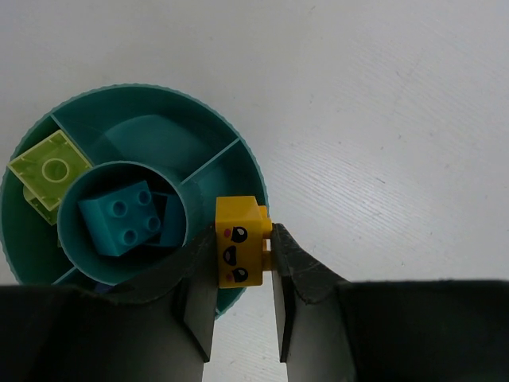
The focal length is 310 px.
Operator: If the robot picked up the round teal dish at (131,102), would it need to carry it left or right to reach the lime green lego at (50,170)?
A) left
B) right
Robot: A) left
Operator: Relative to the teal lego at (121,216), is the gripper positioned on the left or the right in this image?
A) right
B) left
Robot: A) right
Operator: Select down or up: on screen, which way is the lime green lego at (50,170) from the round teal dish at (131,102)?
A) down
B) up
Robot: A) down
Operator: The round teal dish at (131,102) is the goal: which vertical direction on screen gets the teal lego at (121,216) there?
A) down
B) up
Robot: B) up
